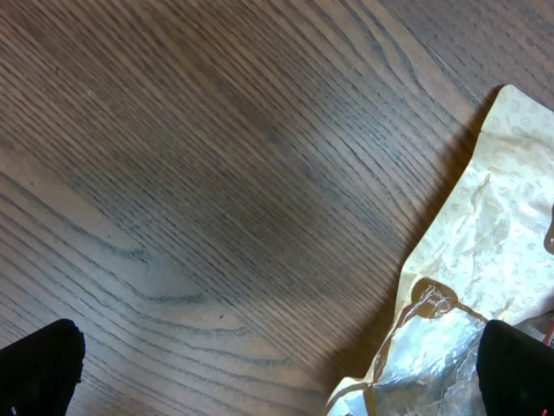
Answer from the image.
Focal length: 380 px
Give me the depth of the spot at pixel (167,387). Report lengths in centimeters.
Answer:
about 21.3 centimeters
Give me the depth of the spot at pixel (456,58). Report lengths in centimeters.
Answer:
about 17.5 centimeters
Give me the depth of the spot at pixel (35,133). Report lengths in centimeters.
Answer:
about 17.8 centimeters
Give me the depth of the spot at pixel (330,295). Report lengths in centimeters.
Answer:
about 20.2 centimeters
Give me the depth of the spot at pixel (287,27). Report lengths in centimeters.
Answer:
about 17.0 centimeters
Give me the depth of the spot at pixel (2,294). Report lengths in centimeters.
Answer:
about 19.7 centimeters
